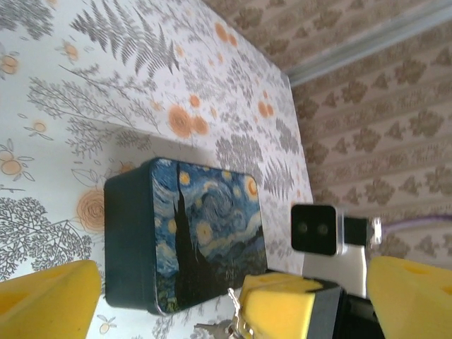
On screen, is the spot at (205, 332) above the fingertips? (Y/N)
N

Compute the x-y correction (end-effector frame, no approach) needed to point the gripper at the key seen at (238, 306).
3 mm to the right, 59 mm down

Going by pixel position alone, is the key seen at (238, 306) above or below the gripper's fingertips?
below

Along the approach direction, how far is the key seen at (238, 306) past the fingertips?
32 mm

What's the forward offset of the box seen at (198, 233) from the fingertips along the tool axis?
135 mm

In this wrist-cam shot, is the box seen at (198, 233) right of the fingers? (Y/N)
N

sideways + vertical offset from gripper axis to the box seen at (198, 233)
30 mm to the left, 93 mm down

